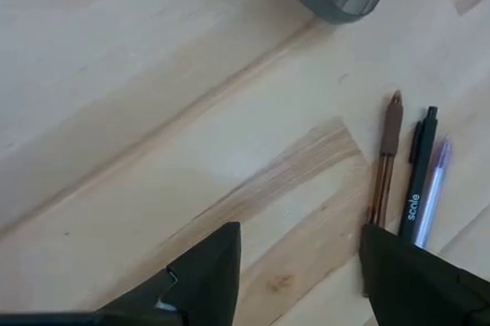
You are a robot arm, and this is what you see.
Q1. Please report the distance between the lens and the brown pen at <387, 161>. Use cm.
A1. 24.7

Q2. Is my end effector aligned on the brown pen at <387, 161> inside 4.6 cm? (yes/no)
A2. No.

